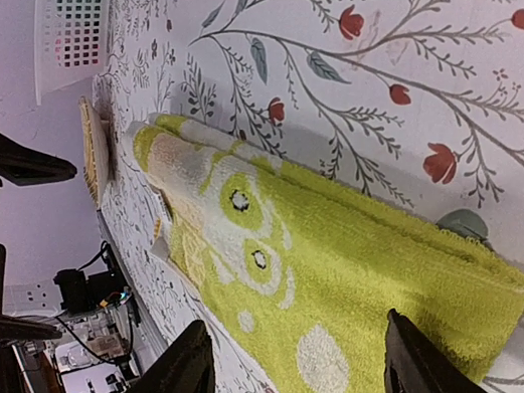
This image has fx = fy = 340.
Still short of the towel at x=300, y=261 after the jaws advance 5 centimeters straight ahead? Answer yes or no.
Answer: No
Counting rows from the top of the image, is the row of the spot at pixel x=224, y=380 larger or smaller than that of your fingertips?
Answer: Larger
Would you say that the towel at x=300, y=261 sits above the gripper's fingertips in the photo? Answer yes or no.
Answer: Yes
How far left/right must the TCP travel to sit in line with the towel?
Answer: 0.1 centimeters right
